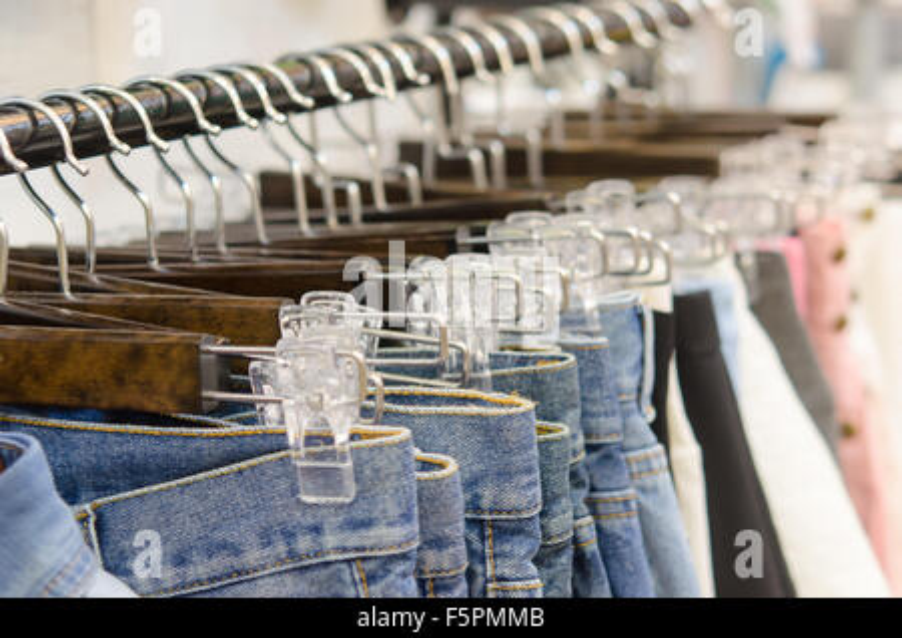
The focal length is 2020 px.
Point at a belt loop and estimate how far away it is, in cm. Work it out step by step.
Location: (91, 530)
Endpoints: (83, 506), (101, 568)
Size in the image = √((101 − 83)² + (568 − 506)²) = 65 px
Actual size ≈ 2.7 cm
Depth = focal length × actual size ÷ size in the image = 2020 × 2.7 ÷ 65 = 83.9 cm
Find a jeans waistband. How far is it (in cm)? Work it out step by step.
Location: (257, 520)
Endpoints: (93, 544), (413, 492)
Size in the image = √((413 − 93)² + (544 − 492)²) = 324 px
Actual size ≈ 12.9 cm
Depth = focal length × actual size ÷ size in the image = 2020 × 12.9 ÷ 324 = 80.4 cm
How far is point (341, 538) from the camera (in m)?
0.790
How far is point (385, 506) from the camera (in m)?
0.786
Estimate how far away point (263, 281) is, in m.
0.935
